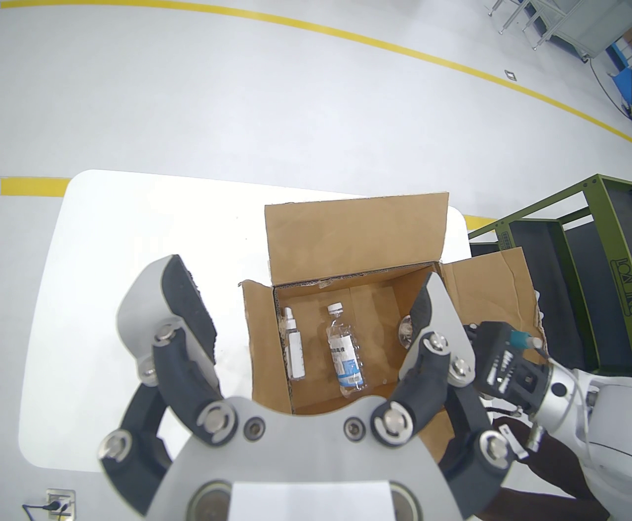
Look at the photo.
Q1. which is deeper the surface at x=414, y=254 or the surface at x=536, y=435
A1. the surface at x=414, y=254

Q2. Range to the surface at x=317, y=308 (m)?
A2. about 0.515 m

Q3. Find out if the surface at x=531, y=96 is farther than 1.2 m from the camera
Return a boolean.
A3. true

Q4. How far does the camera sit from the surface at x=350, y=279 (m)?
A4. about 0.412 m

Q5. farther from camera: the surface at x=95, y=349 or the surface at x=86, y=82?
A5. the surface at x=86, y=82

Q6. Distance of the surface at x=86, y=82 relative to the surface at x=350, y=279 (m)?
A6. about 1.825 m

